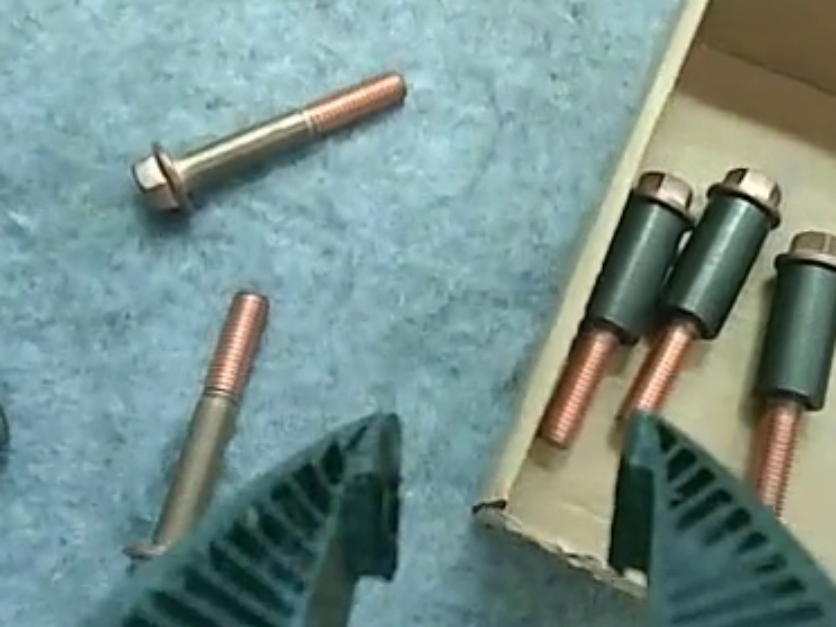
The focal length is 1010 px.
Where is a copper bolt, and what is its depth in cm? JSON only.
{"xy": [167, 176], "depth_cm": 25.6}
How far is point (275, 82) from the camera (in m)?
0.28
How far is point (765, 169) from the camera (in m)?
0.29
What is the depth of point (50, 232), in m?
0.26
